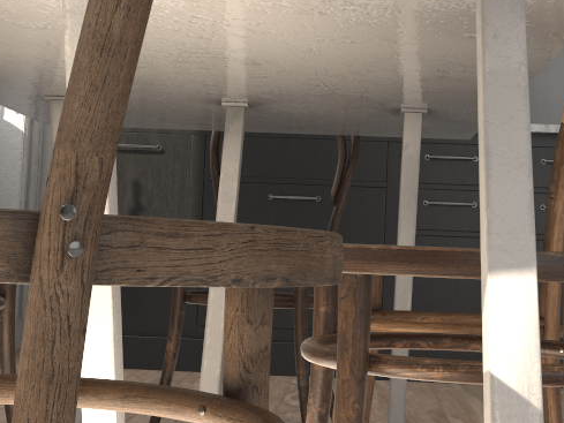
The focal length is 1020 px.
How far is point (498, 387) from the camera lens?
0.72 meters

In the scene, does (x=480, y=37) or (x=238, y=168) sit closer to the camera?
(x=480, y=37)

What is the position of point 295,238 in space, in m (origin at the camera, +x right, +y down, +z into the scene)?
(0.01, 0.01, 0.50)

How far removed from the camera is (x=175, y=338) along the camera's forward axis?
7.61 feet

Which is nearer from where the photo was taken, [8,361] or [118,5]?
[118,5]

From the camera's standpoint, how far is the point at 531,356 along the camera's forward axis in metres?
0.73

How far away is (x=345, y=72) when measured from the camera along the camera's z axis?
5.65 ft

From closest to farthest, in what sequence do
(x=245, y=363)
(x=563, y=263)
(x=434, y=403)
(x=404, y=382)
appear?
(x=245, y=363)
(x=563, y=263)
(x=404, y=382)
(x=434, y=403)

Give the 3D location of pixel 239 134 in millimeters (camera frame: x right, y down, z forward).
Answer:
(-88, -160, 2113)

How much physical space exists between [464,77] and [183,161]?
2172 mm

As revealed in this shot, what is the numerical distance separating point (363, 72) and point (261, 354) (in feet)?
3.53

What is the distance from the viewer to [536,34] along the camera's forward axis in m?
1.37

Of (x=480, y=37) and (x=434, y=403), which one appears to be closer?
(x=480, y=37)

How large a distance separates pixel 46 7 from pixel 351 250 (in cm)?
59

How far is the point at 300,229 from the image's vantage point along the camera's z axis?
0.51 metres

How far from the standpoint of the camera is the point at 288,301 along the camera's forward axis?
2274 mm

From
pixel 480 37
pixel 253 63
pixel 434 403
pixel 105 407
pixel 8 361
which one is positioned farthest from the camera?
pixel 434 403

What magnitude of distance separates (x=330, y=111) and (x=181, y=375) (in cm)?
170

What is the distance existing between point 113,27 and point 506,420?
450 millimetres

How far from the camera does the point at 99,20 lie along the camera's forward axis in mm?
385

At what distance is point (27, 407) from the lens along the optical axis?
39 centimetres

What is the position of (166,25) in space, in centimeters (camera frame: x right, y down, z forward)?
(-16, -26, 143)

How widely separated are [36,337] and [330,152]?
3386 mm
